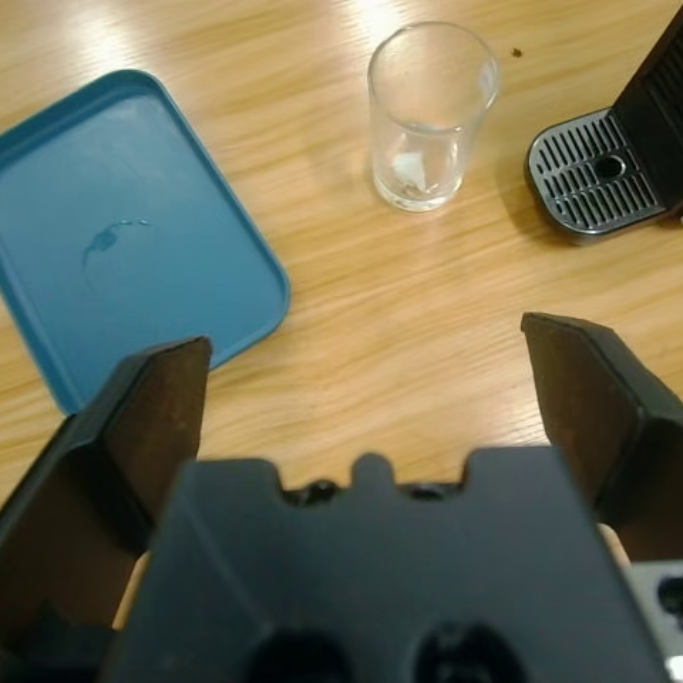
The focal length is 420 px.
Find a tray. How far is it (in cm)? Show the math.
Location: (111, 249)
Opposite edges: (7, 308), (226, 184)
Apparent span = √((226 − 7)² + (308 − 184)²) = 252 px
True span ≈ 17.2 cm
Distance = focal length × true span / apparent span = 420 × 17.2 / 252 = 28.7 cm
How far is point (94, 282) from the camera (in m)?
0.295
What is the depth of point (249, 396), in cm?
28.2
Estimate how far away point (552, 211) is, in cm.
27.6
